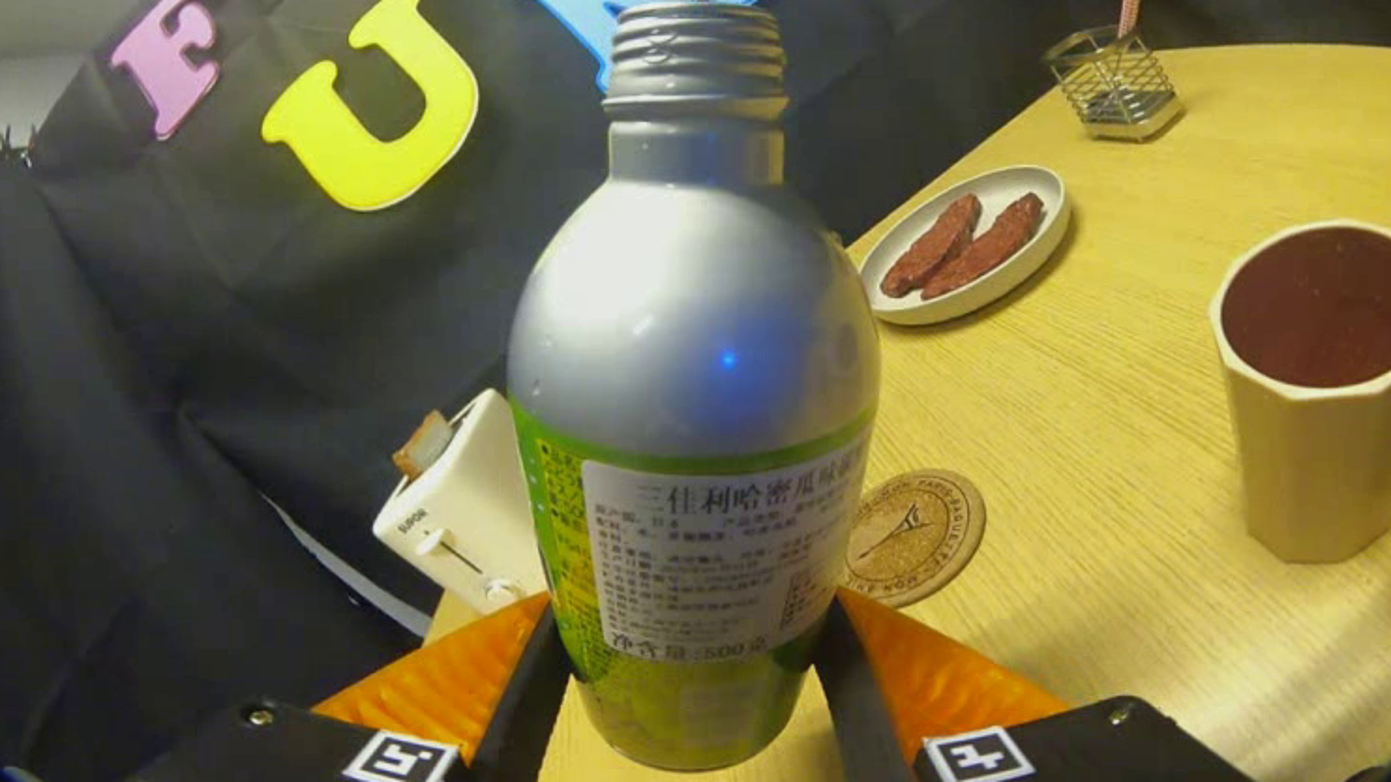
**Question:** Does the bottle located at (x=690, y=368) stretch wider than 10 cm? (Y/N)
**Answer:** N

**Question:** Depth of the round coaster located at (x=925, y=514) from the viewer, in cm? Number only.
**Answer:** 28.8

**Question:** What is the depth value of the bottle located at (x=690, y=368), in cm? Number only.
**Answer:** 7.8

